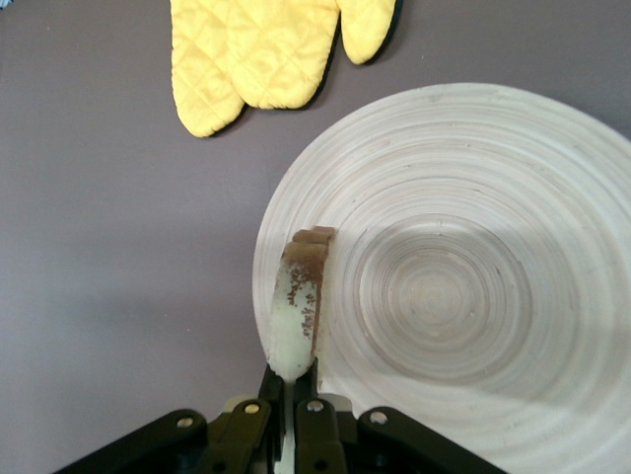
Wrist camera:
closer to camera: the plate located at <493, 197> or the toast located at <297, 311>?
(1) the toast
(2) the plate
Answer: 1
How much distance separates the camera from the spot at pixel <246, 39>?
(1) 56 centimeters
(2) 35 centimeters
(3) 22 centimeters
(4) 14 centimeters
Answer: 2
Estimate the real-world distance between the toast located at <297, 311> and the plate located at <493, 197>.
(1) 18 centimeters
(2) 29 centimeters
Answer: 1
